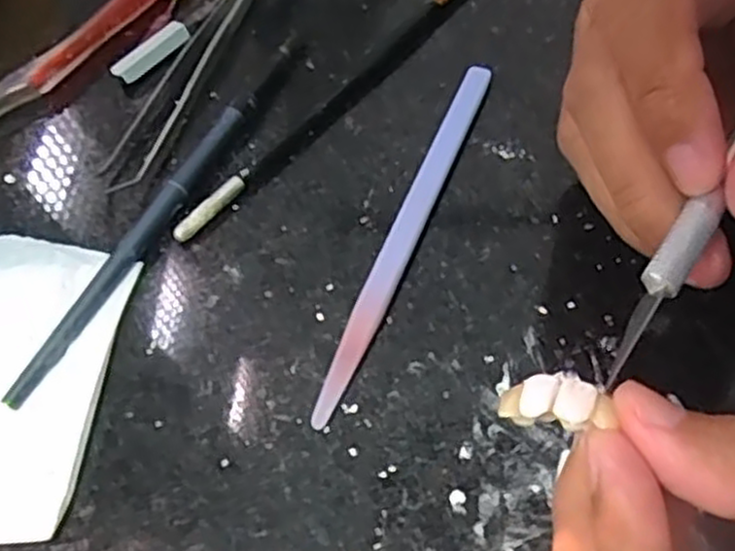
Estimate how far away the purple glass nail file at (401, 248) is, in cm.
24.4
